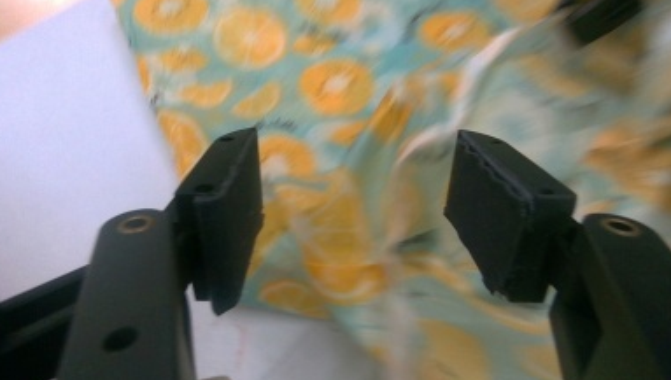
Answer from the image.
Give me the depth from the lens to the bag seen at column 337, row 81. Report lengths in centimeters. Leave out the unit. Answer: 23.2
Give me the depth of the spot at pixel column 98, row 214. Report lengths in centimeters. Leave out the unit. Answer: 19.9
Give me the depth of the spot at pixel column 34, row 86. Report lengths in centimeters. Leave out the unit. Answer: 23.4
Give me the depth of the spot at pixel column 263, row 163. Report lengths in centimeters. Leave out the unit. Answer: 21.0
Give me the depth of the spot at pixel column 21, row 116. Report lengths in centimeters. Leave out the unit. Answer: 22.5
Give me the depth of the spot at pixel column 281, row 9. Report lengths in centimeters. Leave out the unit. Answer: 25.6
